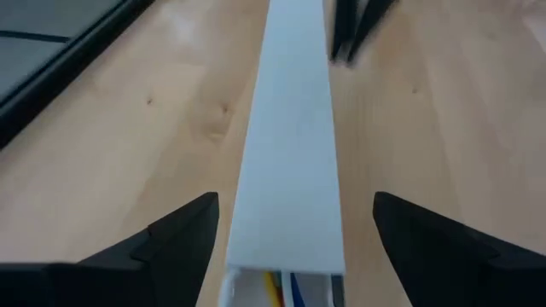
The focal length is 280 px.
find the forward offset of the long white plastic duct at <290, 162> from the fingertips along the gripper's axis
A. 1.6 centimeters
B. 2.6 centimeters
B
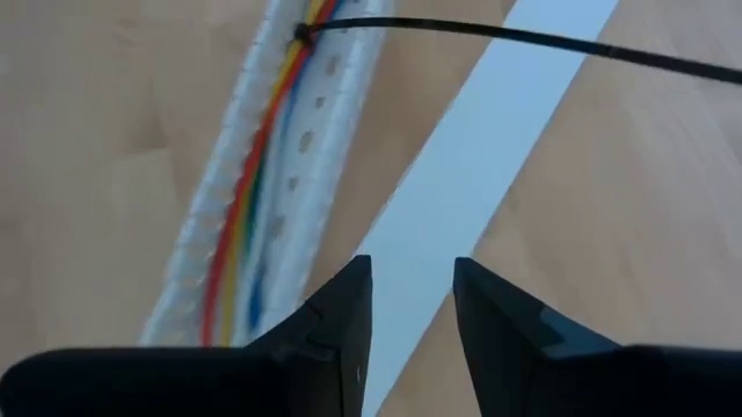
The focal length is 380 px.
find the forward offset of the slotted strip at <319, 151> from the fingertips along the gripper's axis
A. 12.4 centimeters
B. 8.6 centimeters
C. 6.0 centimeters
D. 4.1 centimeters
A
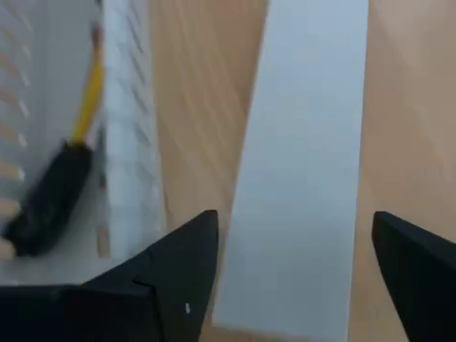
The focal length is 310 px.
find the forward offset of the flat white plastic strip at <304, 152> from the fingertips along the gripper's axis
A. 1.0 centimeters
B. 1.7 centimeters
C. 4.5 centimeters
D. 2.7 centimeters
C
